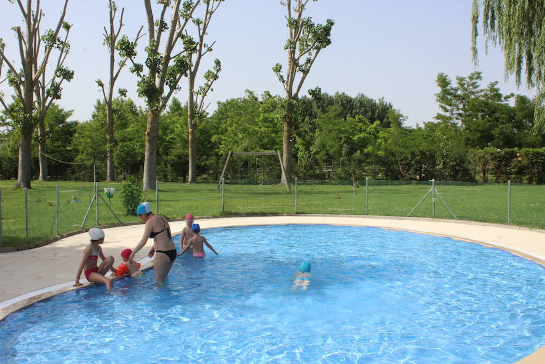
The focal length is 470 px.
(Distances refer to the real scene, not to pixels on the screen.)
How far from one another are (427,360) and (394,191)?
21.6 metres

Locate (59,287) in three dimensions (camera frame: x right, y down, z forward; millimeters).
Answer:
(-3835, 1899, 8538)

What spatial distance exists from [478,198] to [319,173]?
53.2 ft

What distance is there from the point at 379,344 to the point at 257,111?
147ft

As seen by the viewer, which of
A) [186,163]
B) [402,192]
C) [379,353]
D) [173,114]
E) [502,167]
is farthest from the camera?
[173,114]

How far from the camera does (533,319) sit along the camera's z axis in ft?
25.1

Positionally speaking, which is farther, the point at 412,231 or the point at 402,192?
the point at 402,192

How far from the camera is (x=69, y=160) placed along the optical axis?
4912cm

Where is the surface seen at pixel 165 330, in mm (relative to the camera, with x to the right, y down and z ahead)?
(-1662, 2309, 7384)

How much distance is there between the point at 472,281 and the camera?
10009 millimetres

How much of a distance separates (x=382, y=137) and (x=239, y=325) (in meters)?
45.2

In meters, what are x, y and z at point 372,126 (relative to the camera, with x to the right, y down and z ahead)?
(11.14, -6.16, 52.43)

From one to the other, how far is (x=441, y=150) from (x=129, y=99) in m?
42.1

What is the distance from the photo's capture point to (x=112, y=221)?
1727 cm

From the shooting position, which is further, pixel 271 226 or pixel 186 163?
pixel 186 163

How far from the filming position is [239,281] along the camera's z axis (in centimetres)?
1020

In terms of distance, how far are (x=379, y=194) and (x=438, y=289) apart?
18.2m

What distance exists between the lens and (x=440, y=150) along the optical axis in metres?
39.3

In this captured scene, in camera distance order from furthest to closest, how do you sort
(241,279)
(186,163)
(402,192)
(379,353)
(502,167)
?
(186,163) → (502,167) → (402,192) → (241,279) → (379,353)

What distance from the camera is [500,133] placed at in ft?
164

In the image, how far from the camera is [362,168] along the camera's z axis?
124 ft

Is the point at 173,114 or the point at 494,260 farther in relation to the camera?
the point at 173,114

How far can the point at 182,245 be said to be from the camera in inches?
462
